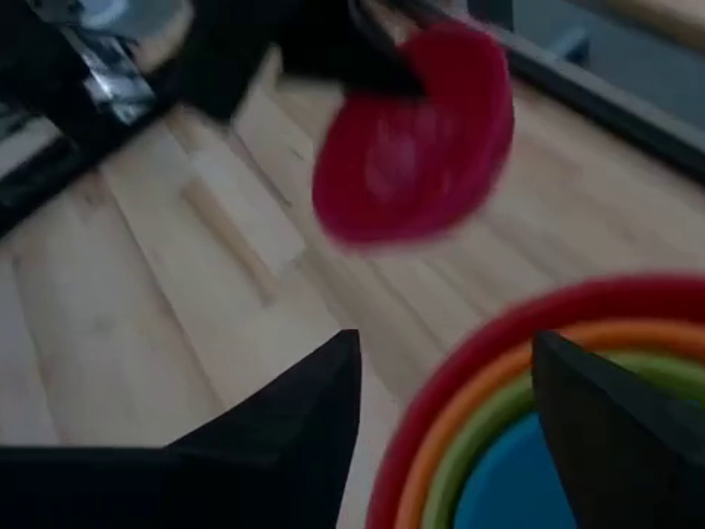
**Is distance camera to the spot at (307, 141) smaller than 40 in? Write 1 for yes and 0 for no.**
1

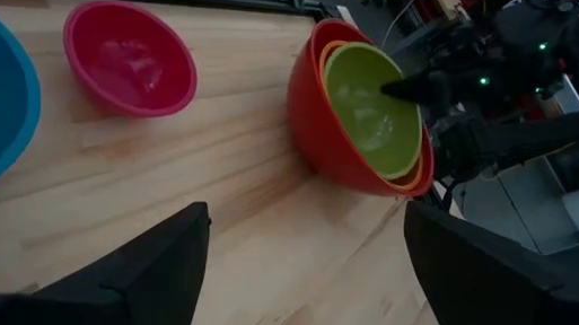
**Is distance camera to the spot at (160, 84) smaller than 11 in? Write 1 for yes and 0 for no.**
0

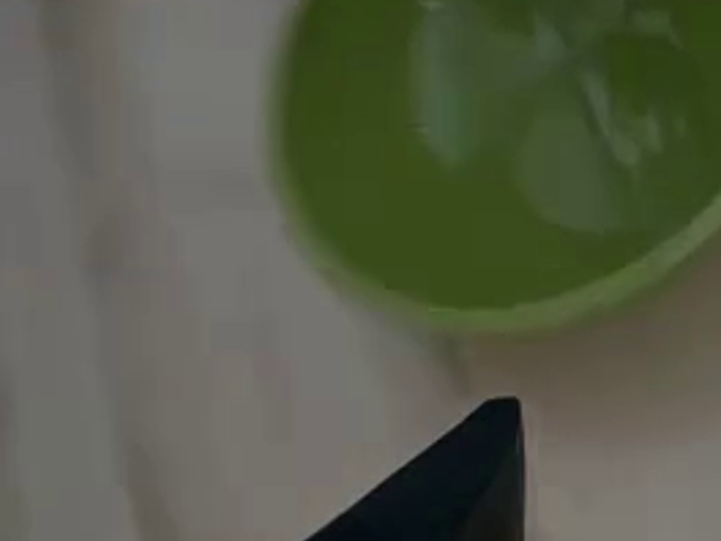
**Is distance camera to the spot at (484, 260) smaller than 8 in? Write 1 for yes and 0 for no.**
0

